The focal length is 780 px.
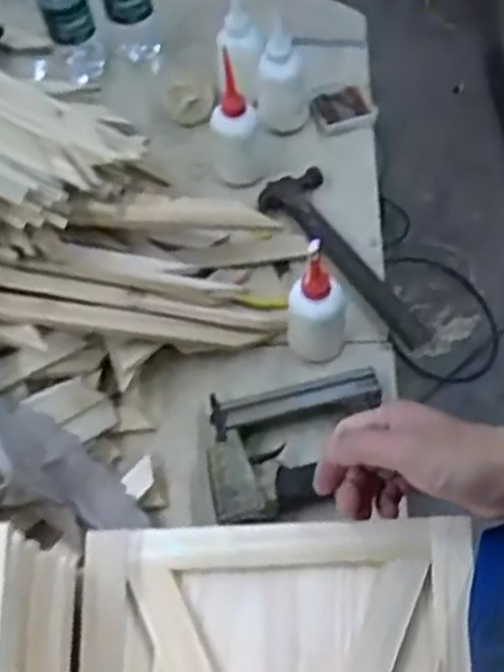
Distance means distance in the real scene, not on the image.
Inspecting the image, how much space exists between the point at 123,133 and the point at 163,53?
0.575 ft

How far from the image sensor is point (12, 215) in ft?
2.545

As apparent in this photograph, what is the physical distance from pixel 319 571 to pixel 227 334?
0.347m

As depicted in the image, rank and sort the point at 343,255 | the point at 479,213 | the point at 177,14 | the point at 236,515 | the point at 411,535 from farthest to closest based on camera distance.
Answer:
the point at 479,213 → the point at 177,14 → the point at 343,255 → the point at 236,515 → the point at 411,535

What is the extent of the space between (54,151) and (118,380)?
244mm

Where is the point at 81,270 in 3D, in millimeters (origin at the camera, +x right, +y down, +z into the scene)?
(-174, -67, 814)

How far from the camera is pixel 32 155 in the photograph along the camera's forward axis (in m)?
0.811

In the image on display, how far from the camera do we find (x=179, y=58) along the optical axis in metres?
1.063

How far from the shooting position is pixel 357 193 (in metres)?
0.918

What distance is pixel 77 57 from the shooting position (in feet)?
3.566

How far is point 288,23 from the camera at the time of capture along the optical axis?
111.0 cm

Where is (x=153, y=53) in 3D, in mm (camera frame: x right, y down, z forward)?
(-134, -388, 1086)

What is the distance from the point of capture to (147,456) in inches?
29.97

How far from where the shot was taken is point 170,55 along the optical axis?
3.536 ft

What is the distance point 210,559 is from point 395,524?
0.125 metres

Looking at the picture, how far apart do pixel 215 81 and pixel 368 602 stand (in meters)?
0.729

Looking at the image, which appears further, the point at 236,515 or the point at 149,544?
the point at 236,515

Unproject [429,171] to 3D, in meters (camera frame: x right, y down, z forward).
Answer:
(0.413, -0.383, 1.789)

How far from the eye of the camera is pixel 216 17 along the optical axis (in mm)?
1038

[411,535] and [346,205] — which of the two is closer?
[411,535]

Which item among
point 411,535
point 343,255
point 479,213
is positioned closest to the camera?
point 411,535

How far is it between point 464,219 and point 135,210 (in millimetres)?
1082

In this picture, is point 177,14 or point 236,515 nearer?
point 236,515
